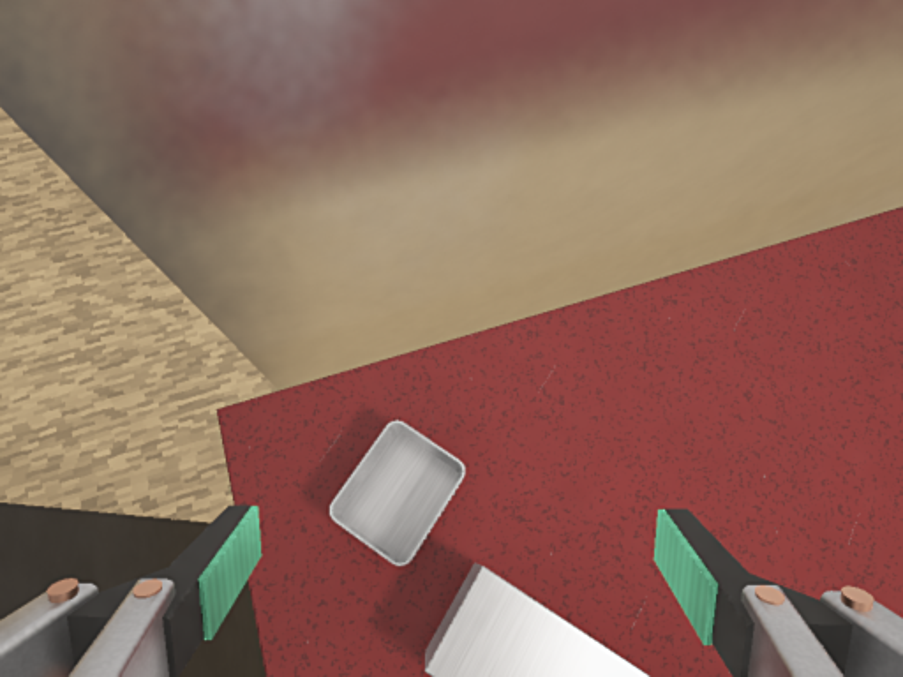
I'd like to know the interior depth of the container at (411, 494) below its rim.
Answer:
0.04 meters
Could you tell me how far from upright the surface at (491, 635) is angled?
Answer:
90°
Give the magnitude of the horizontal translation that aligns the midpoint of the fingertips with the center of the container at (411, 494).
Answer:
0.04 meters
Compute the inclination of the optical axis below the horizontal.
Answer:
69°
